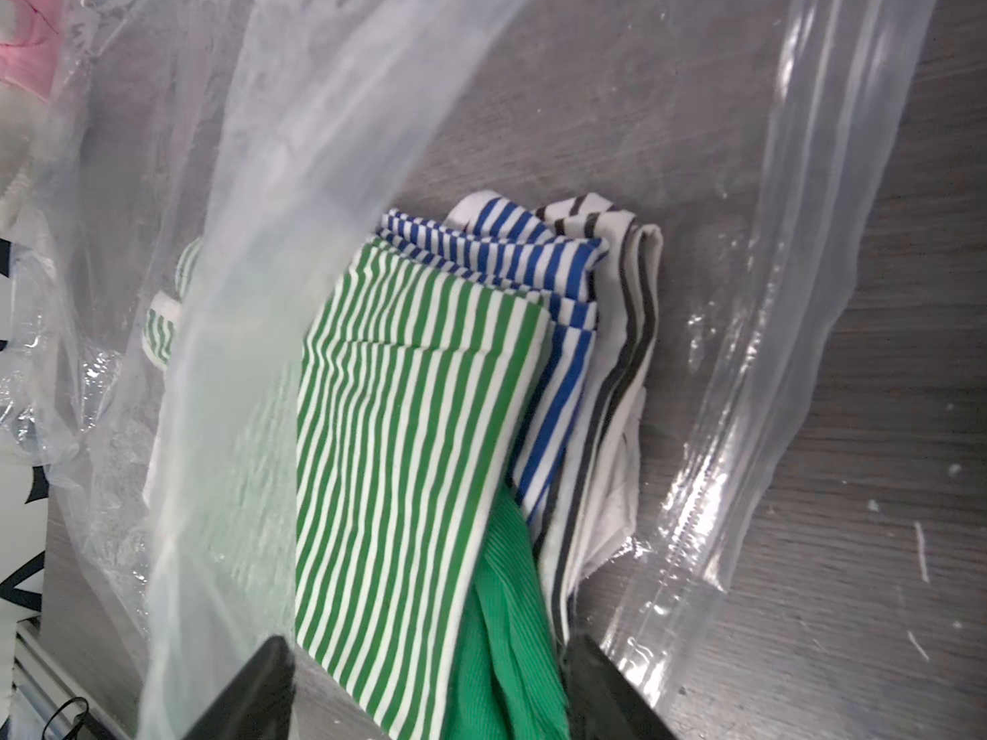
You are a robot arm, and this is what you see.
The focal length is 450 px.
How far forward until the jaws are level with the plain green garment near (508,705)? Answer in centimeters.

Roughly 4.0 centimeters

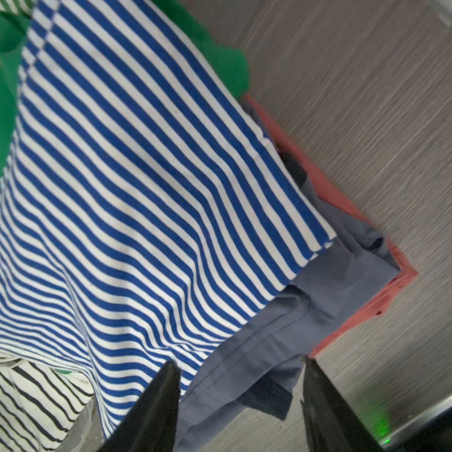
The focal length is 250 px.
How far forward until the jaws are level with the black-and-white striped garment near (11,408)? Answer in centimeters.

Roughly 12.1 centimeters

